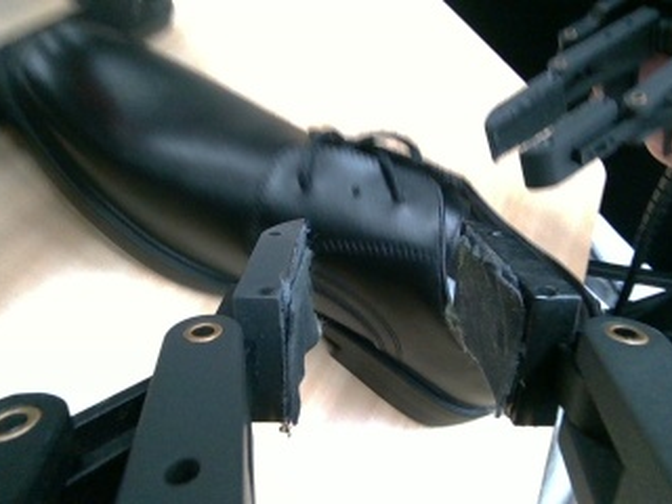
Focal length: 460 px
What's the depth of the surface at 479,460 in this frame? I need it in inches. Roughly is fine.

around 10 inches

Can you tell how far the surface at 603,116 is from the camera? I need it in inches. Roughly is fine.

around 7 inches

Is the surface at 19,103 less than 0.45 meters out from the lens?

yes

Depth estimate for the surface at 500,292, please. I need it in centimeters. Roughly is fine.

around 9 centimeters

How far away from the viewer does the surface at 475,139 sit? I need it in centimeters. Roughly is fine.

around 39 centimeters

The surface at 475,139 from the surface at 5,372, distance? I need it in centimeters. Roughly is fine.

around 36 centimeters

